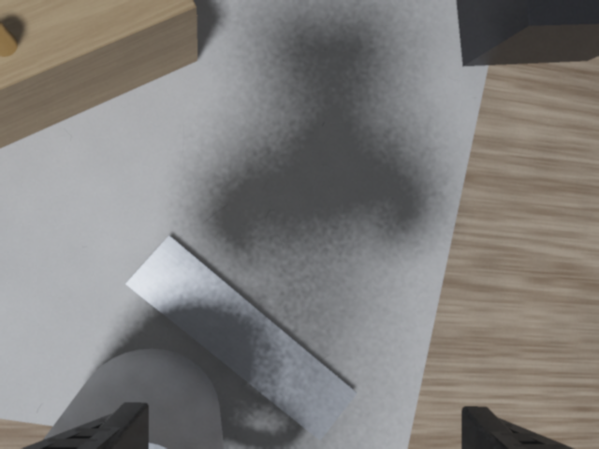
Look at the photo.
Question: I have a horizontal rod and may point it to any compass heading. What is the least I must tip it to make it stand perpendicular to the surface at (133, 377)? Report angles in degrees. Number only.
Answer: 0

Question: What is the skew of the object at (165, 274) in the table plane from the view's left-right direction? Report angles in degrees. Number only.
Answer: 41

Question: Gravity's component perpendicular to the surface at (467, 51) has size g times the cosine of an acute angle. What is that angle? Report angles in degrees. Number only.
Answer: 90

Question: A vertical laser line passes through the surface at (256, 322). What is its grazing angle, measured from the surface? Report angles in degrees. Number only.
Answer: 90

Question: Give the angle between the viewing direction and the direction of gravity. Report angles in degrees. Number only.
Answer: 11

